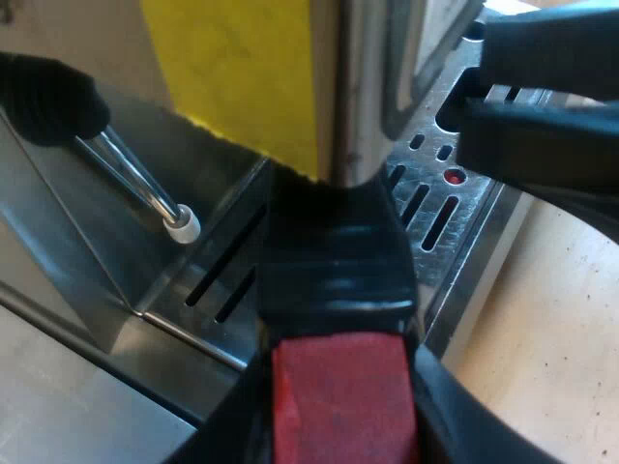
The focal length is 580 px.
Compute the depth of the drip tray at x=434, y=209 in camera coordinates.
29 centimeters

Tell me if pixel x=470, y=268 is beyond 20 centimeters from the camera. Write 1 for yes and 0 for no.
1

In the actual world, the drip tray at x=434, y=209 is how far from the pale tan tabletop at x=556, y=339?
10 centimeters

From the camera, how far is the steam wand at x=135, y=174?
22 centimeters

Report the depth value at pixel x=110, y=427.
24 centimeters

